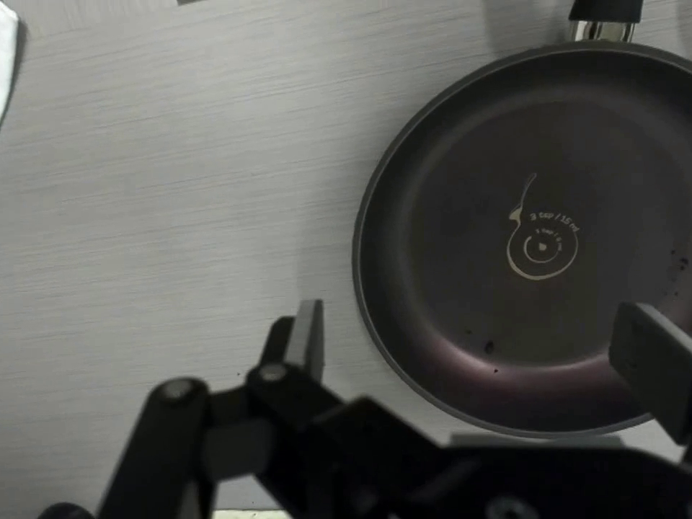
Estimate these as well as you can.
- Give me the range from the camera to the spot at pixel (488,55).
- 39.8 cm
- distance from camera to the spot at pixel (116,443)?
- 60.1 cm
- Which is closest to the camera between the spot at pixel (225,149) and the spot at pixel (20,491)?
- The spot at pixel (225,149)
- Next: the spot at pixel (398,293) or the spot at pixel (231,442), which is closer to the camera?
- The spot at pixel (231,442)
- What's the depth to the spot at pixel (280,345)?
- 13.2 cm
